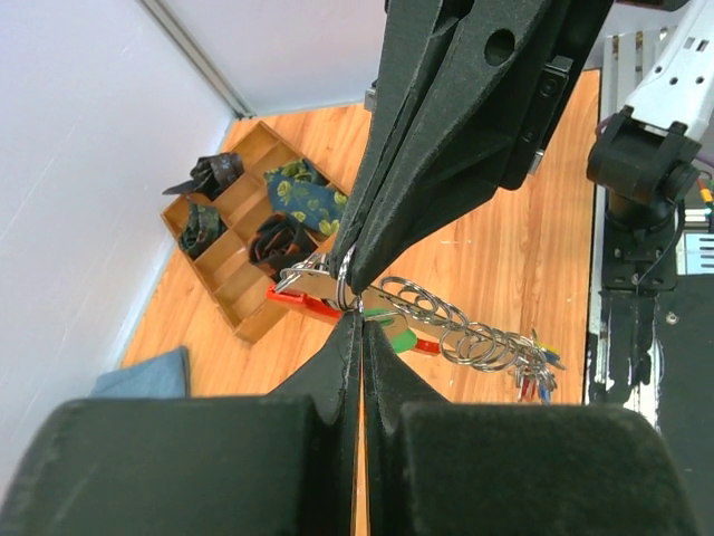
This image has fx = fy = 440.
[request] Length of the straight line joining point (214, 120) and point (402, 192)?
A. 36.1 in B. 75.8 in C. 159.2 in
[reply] A
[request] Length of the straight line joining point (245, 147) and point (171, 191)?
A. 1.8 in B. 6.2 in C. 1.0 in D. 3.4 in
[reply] B
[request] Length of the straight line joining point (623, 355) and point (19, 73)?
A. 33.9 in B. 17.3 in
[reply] A
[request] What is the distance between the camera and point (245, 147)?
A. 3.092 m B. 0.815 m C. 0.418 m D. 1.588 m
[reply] B
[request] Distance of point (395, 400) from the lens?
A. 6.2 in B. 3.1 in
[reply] B
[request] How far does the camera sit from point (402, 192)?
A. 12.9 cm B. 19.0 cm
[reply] A
